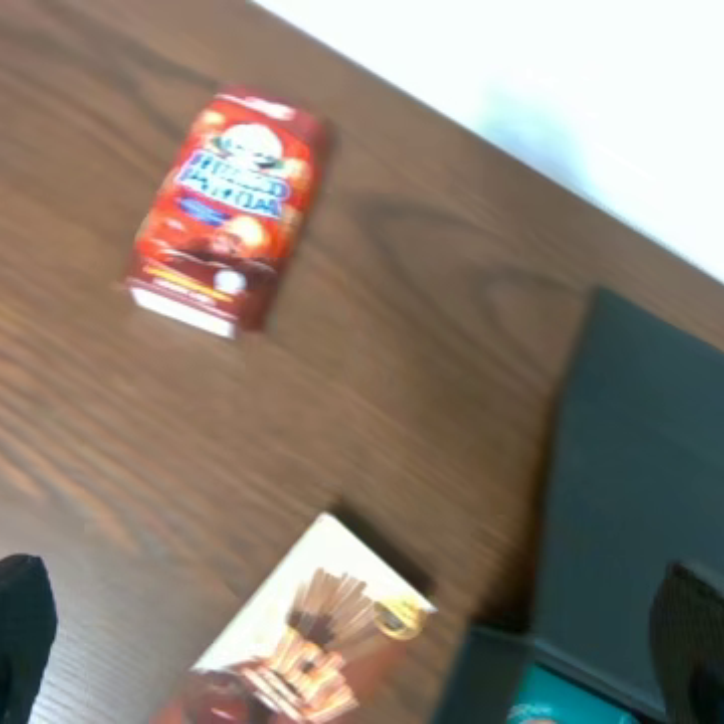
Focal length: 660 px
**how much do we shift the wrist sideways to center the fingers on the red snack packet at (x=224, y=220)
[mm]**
69 mm left.

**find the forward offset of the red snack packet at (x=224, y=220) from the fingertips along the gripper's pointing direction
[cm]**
About 29.4 cm, forward only.

